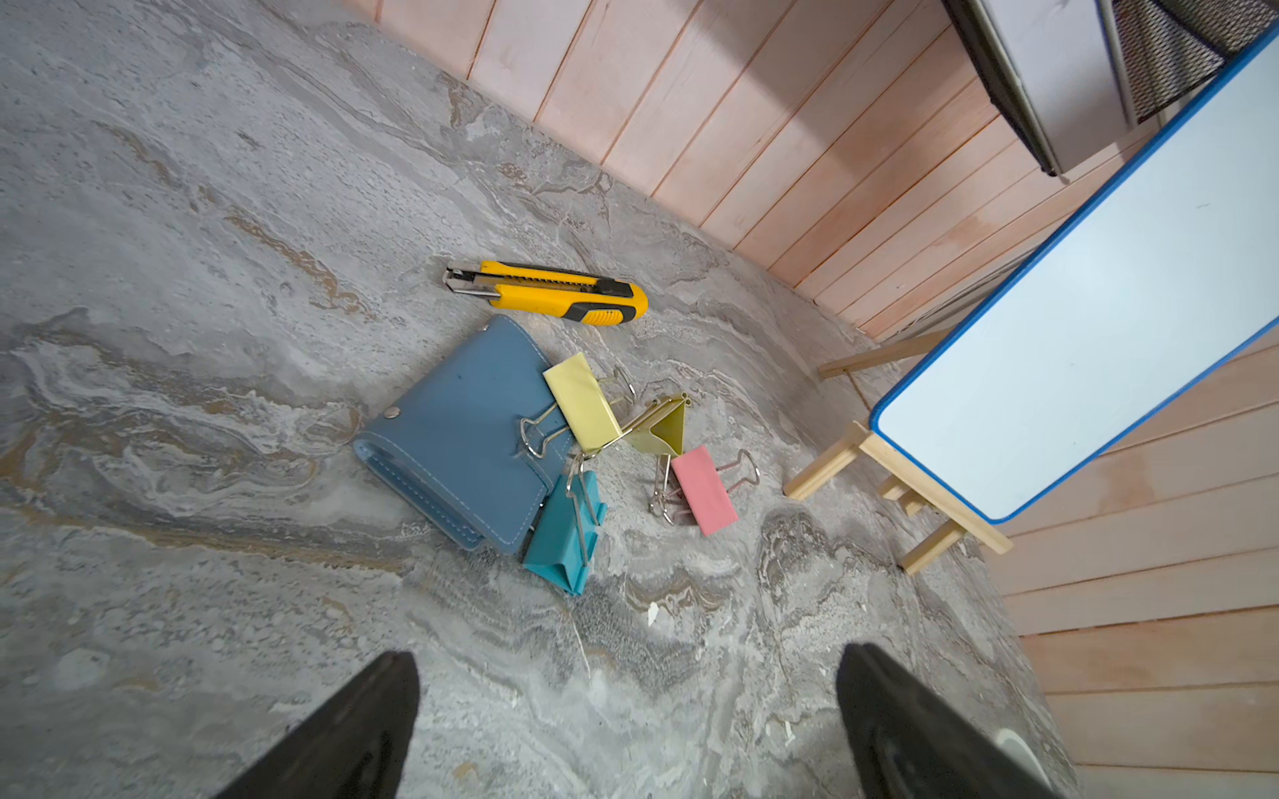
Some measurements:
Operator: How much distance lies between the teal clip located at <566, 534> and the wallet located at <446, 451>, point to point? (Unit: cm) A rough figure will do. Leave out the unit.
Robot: 7
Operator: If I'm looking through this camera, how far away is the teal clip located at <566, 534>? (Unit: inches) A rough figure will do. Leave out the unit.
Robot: 8
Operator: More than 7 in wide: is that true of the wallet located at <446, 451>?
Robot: no
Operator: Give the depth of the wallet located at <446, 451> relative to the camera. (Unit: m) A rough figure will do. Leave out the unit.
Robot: 0.19
